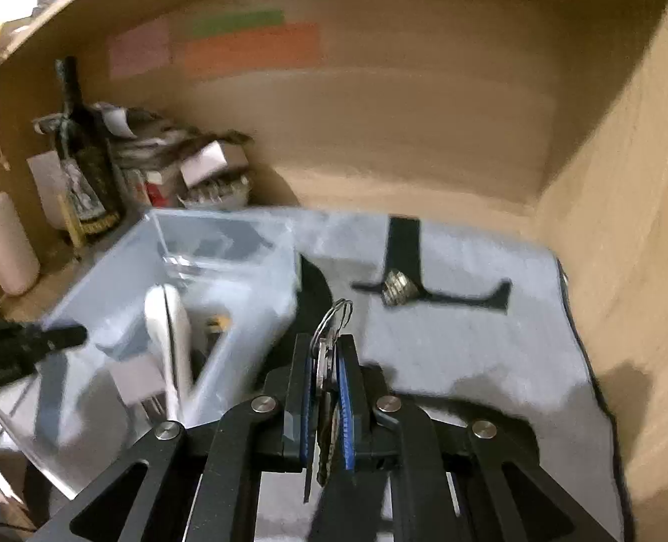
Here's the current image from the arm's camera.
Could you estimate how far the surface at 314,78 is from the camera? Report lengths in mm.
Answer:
approx. 344 mm
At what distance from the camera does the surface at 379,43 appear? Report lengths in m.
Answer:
approx. 0.300 m
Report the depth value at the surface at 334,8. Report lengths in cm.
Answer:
approx. 27.8 cm
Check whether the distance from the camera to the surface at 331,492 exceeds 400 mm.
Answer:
no
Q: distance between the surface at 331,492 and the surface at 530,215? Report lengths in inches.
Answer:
approx. 17.0 in
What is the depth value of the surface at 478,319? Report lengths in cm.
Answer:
approx. 27.0 cm
